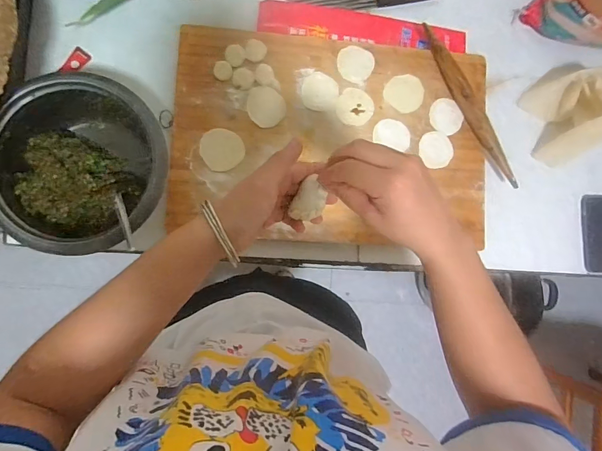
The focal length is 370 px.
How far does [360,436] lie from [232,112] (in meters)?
0.55

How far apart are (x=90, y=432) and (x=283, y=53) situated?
0.62 meters

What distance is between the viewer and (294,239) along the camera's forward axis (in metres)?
0.66

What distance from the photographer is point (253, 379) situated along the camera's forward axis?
30.0cm

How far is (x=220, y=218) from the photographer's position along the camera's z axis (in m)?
0.30

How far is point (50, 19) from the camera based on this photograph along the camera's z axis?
62.1 centimetres

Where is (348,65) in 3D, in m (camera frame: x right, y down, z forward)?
(0.086, -0.291, 0.686)

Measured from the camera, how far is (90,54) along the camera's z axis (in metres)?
0.63

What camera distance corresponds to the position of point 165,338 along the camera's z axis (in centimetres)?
44.8

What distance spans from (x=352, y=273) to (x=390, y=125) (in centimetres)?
80.2

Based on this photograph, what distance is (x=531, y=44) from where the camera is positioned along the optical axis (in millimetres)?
817

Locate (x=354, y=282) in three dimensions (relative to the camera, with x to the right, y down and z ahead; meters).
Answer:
(0.194, 0.213, 1.400)

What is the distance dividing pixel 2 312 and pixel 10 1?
3.895 feet

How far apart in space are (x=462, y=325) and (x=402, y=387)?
1.12 m

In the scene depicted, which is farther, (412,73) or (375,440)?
(412,73)

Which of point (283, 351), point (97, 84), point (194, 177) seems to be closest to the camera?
point (283, 351)

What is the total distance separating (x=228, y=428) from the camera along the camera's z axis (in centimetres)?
23.8

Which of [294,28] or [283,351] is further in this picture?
[294,28]

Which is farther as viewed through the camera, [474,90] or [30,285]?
[30,285]

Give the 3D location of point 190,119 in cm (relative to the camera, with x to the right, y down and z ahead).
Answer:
(-18.9, -18.1, 62.8)

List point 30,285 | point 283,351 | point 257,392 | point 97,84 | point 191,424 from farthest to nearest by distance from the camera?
1. point 30,285
2. point 97,84
3. point 283,351
4. point 257,392
5. point 191,424

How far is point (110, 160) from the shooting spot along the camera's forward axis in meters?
0.61

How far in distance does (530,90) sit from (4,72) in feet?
2.99
